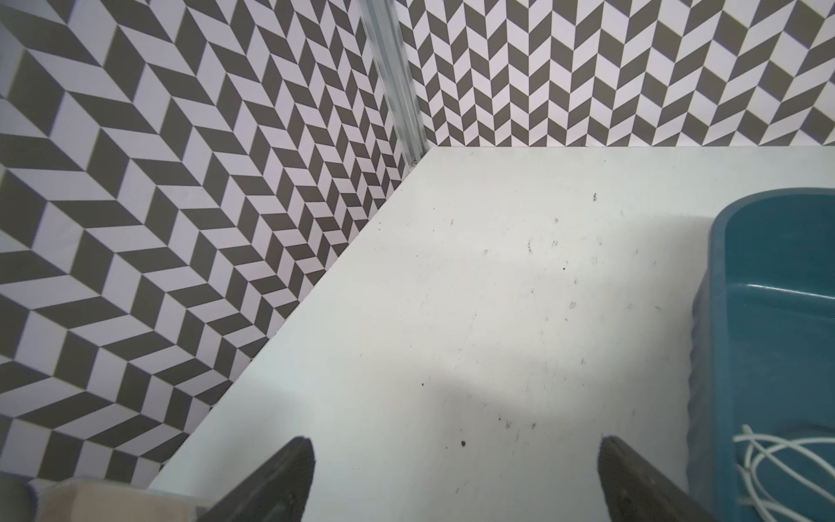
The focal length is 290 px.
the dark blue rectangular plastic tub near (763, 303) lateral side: Right.
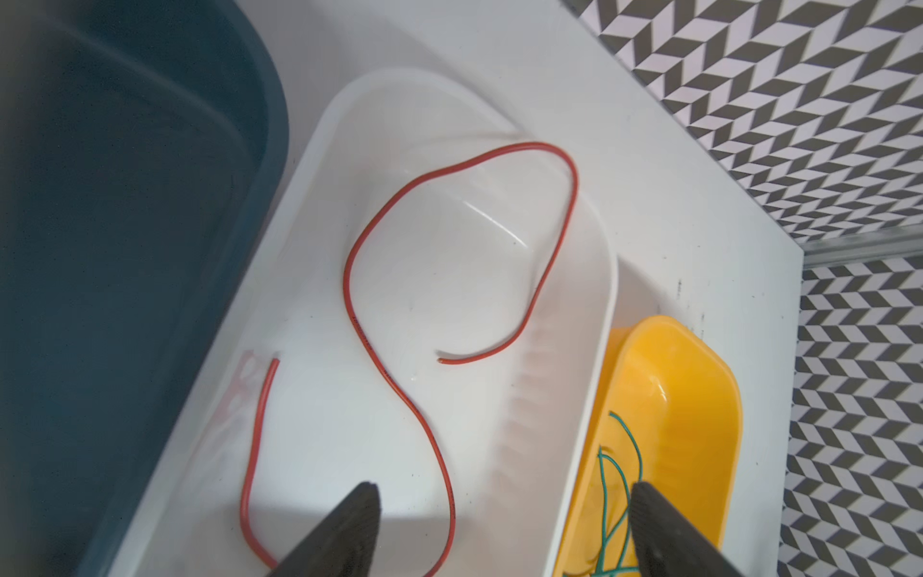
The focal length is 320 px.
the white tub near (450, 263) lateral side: Left.
